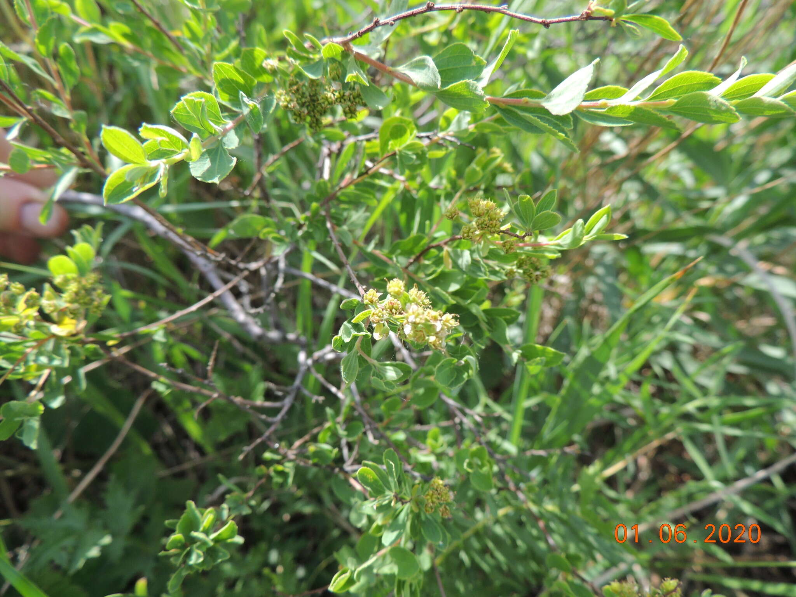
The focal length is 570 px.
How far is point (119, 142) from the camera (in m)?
0.133
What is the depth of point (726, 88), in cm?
13.0
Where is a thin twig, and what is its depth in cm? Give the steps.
Location: (107, 452)
Endpoints: (56, 517), (150, 388)
Apparent size = sqrt((150 - 56)**2 + (517 - 388)**2) = 160 px
True size ~ 7.1 cm
Depth = focal length * true size / apparent size = 570 * 7.1 / 160 = 25.3 cm
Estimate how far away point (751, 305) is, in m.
0.350
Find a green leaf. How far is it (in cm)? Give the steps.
Location: (533, 125)
Endpoints: (495, 107), (577, 146)
Apparent size = sqrt((577 - 495)**2 + (146 - 107)**2) = 91 px
True size ~ 2.3 cm
Depth = focal length * true size / apparent size = 570 * 2.3 / 91 = 14.4 cm
